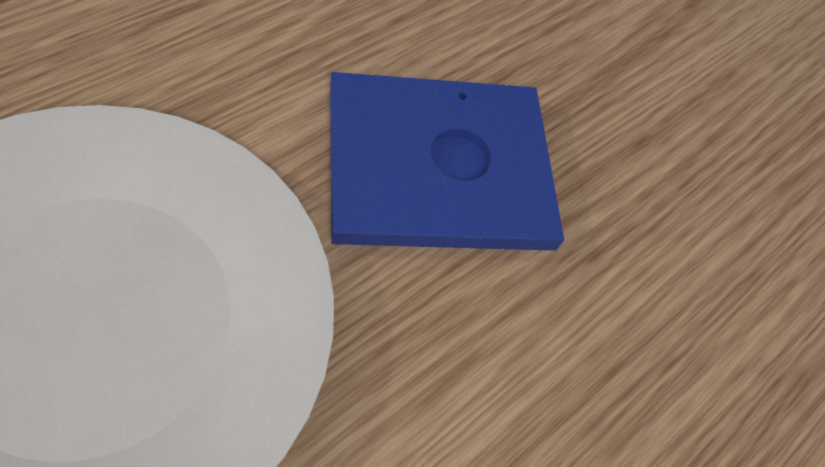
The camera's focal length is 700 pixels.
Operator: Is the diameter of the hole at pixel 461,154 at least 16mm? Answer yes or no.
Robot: Yes.
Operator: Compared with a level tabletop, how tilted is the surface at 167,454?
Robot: Around 23 degrees.
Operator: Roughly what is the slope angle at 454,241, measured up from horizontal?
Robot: Around 89 degrees.
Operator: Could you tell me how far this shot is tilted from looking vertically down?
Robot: Around 30 degrees.
